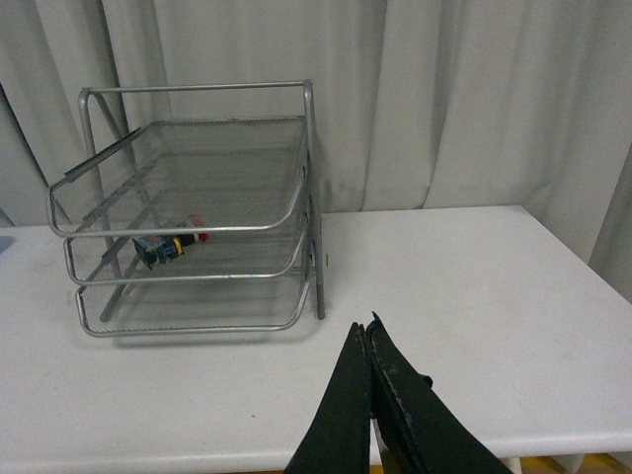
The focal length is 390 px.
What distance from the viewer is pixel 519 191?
28.51 inches

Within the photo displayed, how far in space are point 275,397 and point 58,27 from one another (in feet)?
1.910

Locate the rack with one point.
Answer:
(198, 89)

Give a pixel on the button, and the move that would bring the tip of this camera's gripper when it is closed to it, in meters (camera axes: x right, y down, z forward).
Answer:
(169, 246), offset (-0.180, -0.017, 0.358)

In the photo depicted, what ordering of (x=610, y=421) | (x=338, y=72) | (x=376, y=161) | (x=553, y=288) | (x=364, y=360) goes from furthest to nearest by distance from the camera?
(x=376, y=161)
(x=338, y=72)
(x=553, y=288)
(x=610, y=421)
(x=364, y=360)

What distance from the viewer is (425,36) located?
575 mm

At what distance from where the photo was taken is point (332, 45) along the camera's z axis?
0.583m

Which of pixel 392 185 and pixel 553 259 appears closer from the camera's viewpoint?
pixel 553 259

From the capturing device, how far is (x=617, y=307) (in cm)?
49.3

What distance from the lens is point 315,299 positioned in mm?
529

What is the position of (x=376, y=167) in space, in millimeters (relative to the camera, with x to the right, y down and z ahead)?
(106, -131, 691)

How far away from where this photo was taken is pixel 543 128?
653 millimetres

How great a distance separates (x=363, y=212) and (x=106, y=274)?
1.468 ft

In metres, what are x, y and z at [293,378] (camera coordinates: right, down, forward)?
(-0.024, 0.145, 0.417)

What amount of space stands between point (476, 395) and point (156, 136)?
592mm

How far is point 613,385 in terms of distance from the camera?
39.3cm

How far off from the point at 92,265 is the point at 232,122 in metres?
0.306

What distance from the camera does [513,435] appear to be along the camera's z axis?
0.352 metres

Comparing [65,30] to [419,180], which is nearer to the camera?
[65,30]
